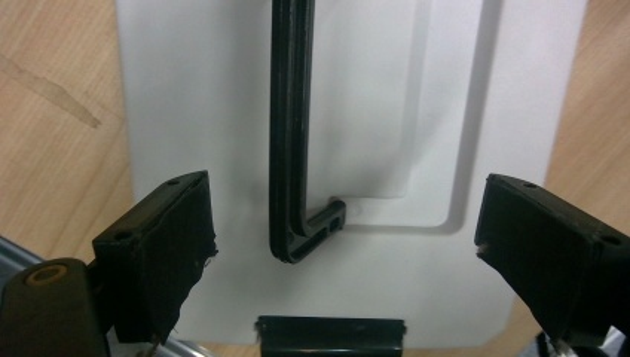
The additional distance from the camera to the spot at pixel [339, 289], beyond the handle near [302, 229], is fifty-two millimetres.
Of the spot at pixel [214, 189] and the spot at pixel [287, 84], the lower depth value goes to the spot at pixel [287, 84].
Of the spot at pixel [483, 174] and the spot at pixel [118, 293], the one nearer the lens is the spot at pixel [118, 293].
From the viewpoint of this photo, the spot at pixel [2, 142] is one hundred fifty-six millimetres away.
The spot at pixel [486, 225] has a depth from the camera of ninety-six millimetres.
